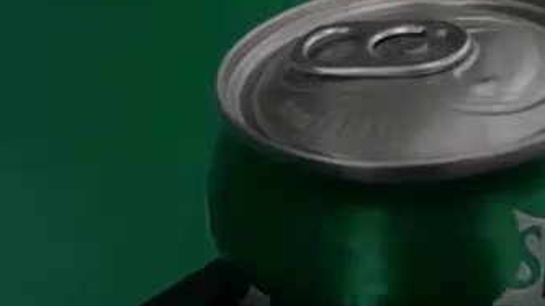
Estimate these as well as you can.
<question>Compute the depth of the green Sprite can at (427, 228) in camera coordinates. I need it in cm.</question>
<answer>7</answer>
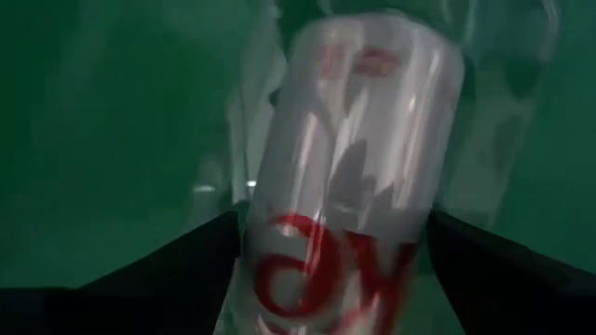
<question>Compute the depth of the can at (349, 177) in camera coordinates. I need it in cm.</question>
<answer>9</answer>
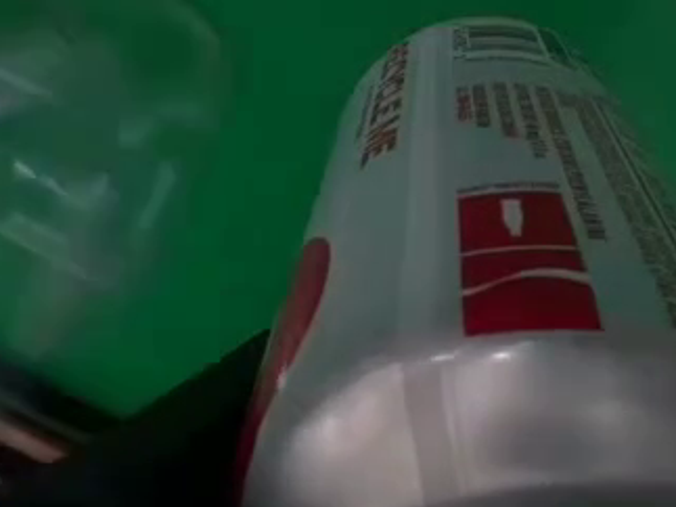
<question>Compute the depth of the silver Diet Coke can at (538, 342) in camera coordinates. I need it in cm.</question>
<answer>6</answer>
